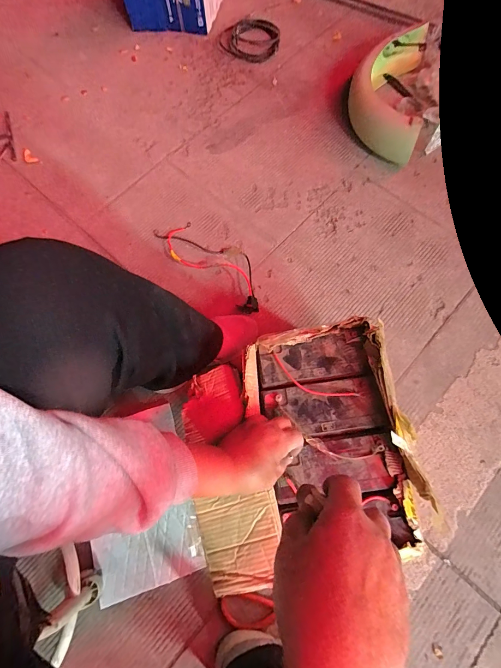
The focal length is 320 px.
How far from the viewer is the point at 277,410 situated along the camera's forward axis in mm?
468

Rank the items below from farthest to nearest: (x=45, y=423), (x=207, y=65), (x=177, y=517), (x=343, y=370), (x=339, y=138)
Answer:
(x=207, y=65) > (x=339, y=138) > (x=177, y=517) > (x=343, y=370) > (x=45, y=423)

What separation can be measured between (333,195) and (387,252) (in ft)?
0.661

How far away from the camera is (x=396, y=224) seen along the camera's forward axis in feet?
2.541

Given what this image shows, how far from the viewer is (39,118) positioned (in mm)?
877

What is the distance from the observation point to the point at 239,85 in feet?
3.084

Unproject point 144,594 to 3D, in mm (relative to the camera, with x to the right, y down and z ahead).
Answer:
(-185, 456, 561)

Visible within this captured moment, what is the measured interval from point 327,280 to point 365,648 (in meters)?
0.648

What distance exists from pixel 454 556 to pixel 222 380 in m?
0.517

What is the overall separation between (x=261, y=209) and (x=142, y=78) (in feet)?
1.869

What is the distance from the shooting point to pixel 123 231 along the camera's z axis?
77.4cm

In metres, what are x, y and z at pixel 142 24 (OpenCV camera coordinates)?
(-0.347, -0.990, 1.028)

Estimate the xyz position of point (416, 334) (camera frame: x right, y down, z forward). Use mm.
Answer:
(355, 1, 689)

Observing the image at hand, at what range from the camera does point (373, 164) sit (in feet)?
2.725

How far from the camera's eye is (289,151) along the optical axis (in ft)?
2.801

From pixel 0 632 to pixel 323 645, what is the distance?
33.2cm

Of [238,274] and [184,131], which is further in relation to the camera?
[184,131]

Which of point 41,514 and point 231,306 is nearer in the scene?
point 41,514

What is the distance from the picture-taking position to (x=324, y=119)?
89.6cm

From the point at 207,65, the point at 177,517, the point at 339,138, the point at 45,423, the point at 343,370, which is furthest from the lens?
the point at 207,65

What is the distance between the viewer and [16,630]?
1.002 feet

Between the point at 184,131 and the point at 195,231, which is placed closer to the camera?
the point at 195,231

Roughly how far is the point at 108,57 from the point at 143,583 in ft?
4.414
